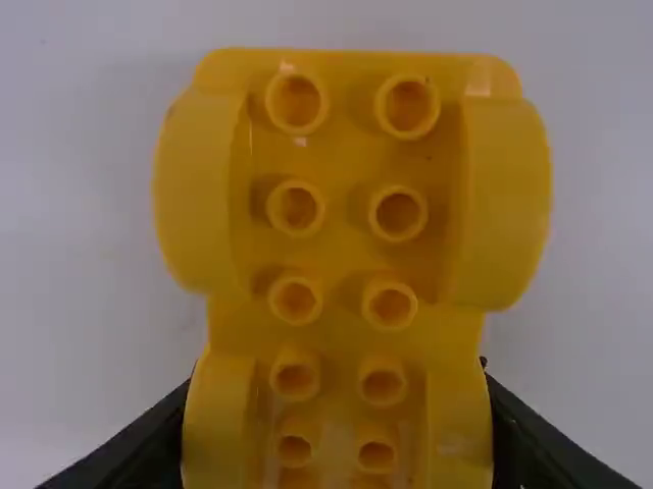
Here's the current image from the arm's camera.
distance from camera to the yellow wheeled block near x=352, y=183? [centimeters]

6.6cm

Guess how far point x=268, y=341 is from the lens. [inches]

2.9in

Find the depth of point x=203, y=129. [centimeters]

6.0cm

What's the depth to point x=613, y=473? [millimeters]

54mm

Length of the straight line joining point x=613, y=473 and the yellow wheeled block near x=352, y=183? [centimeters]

5.6cm

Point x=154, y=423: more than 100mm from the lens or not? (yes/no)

No

